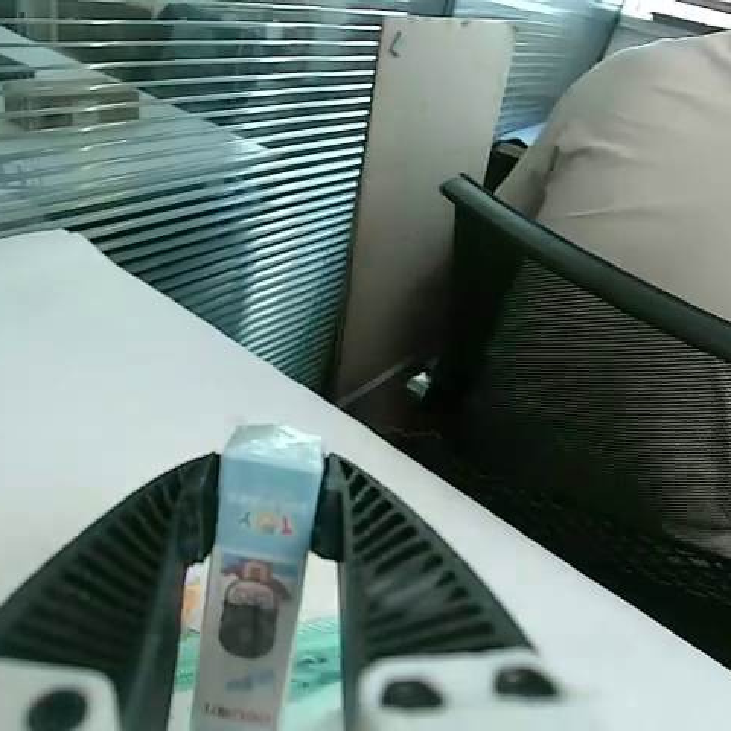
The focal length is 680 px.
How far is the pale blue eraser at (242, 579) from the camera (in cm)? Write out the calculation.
Real size ≈ 1.9 cm
Endpoints: (207, 574), (302, 589)
Apparent size = √((302 − 207)² + (589 − 574)²) = 96 px
Depth = focal length × real size ÷ apparent size = 680 × 1.9 ÷ 96 = 13.5 cm
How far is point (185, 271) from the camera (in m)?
1.033
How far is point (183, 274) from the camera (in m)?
1.033
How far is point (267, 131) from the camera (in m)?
1.032
